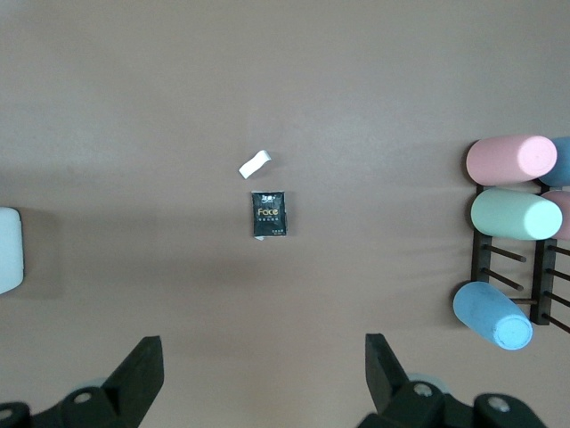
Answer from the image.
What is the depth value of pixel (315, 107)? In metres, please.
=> 0.561
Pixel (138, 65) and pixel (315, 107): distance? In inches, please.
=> 11.7
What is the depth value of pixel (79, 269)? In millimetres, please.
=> 599
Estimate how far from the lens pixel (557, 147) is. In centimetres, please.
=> 50.2
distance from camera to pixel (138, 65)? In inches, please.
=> 22.0
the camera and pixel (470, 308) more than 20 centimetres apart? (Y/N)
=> Y
